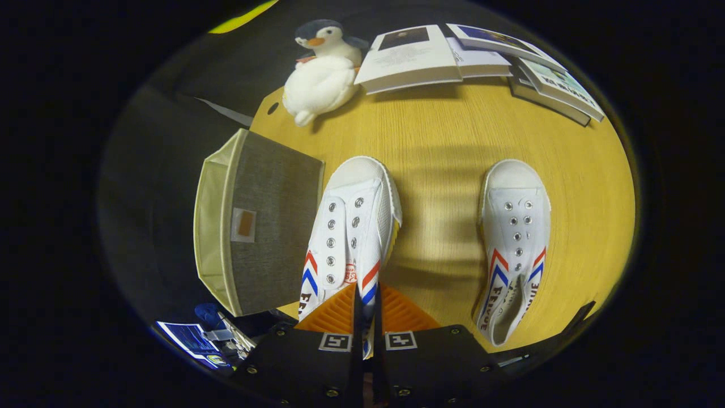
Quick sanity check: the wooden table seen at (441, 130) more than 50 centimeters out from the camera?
no
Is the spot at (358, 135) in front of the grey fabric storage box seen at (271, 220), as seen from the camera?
no
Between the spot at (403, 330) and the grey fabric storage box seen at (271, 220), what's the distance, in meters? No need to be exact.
Around 0.21 meters, point to point.
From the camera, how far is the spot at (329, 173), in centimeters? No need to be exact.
Around 32 centimeters.
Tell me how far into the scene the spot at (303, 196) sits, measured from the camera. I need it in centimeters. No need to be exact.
The spot at (303, 196) sits about 28 centimeters away.
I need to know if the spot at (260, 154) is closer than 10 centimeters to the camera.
no
